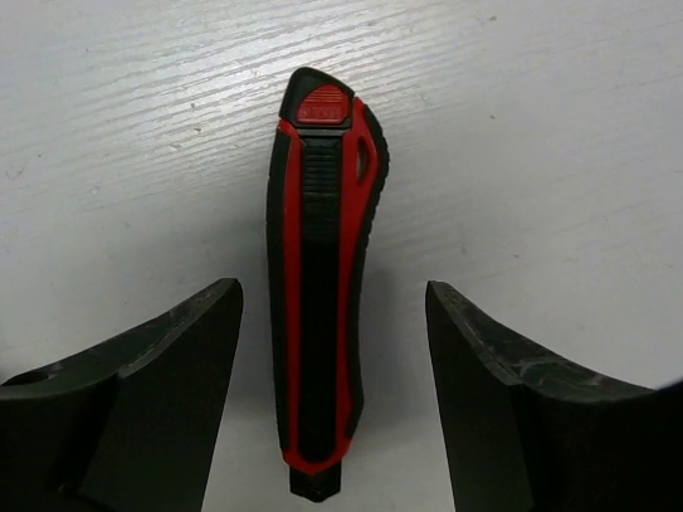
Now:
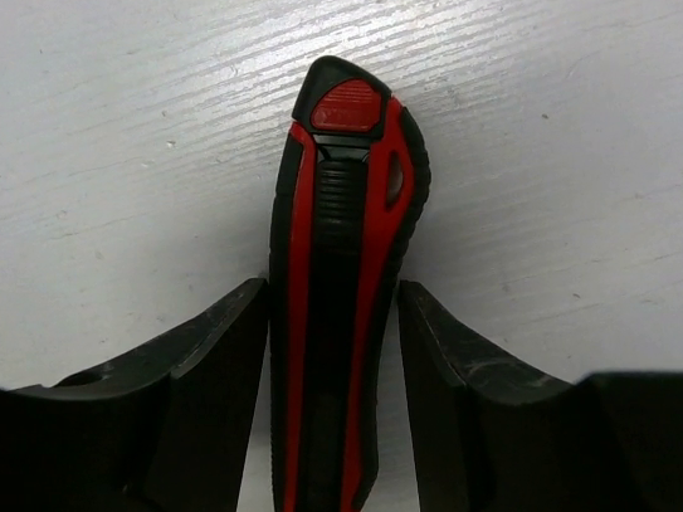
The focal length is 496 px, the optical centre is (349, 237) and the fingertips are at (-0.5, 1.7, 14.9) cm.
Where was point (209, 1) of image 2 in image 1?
[235, 17]
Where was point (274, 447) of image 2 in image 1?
[278, 392]
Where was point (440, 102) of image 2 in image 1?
[415, 104]
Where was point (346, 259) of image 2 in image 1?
[329, 225]
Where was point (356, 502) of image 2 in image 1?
[348, 430]
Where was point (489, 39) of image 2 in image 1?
[452, 57]
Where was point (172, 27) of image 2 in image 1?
[203, 35]
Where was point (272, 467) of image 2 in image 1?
[276, 409]
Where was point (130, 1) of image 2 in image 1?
[168, 13]
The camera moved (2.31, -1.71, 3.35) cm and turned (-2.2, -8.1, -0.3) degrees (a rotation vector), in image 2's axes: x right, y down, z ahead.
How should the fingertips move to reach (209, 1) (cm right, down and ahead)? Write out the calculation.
Match in image 1: (235, 17)
Lens distortion: small
Without the rotation = (235, 17) rotated by (2.2, 8.1, 0.3) degrees = (307, -1)
Parallax in x = 307 - 209 = 98 px
Pixels from centre = 307 - 349 = -42 px
Depth = (focal length · move right - pixels from centre · move ahead) / parallax = (496 · 2.31 - (-42) · 3.35) / 98 = (1145.76 - (-140.7)) / 98 = 1286.46 / 98 = 13.1 cm
Right of the camera = (x - centre x) · depth / focal length = (209 - 349) · 13.1 / 496 = -3.7 cm
Down from the camera = (y - centre y) · depth / focal length = (1 - 237) · 13.1 / 496 = -6.2 cm
From the fingertips = (right, down, depth) - fingertips = (-3.7, -6.2, 13.1) - (-0.5, 1.7, 14.9) = (-3.2, -7.9, -1.8) cm
If I closed now, would that point be between the fingertips? no
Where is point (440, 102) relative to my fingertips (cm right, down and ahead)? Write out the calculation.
Match in image 1: (415, 104)
Lens distortion: small
Without the rotation = (415, 104) rotated by (2.2, 8.1, 0.3) degrees = (490, 80)
Parallax in x = 490 - 440 = 50 px
Pixels from centre = 490 - 349 = 141 px
Depth = (focal length · move right - pixels from centre · move ahead) / parallax = (496 · 2.31 - 141 · 3.35) / 50 = (1145.76 - 472.35) / 50 = 673.41 / 50 = 13.5 cm
Right of the camera = (x - centre x) · depth / focal length = (440 - 349) · 13.5 / 496 = 2.5 cm
Down from the camera = (y - centre y) · depth / focal length = (102 - 237) · 13.5 / 496 = -3.7 cm
From the fingertips = (right, down, depth) - fingertips = (2.5, -3.7, 13.5) - (-0.5, 1.7, 14.9) = (3.0, -5.4, -1.4) cm
If I closed now, would that point be between the fingertips? no
